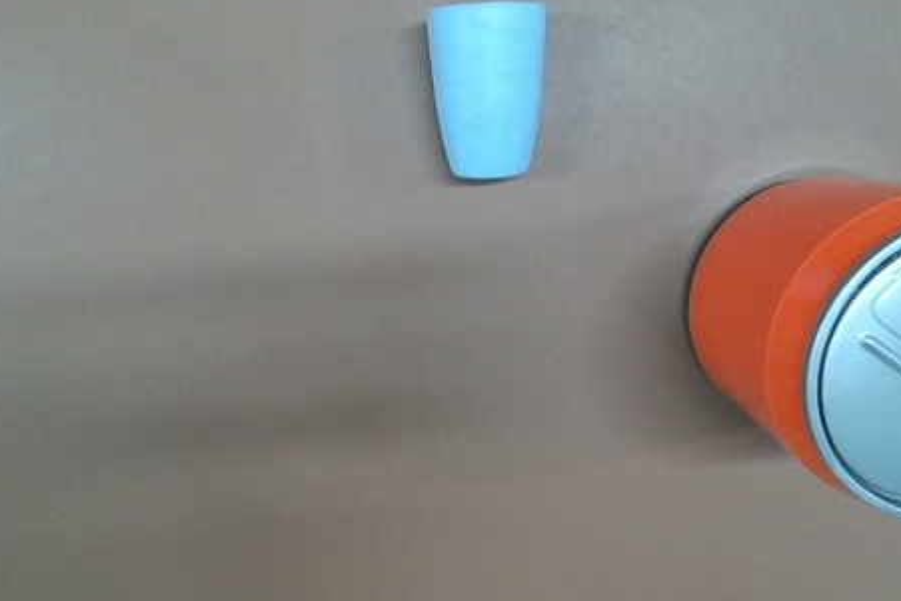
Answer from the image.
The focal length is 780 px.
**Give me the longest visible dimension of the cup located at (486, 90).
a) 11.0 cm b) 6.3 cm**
a)

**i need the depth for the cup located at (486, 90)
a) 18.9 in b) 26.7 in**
a)

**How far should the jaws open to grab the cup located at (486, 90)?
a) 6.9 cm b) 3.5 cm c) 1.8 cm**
a)

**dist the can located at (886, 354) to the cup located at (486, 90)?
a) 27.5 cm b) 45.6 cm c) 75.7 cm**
a)

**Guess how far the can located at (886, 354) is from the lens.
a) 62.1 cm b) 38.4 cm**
b)

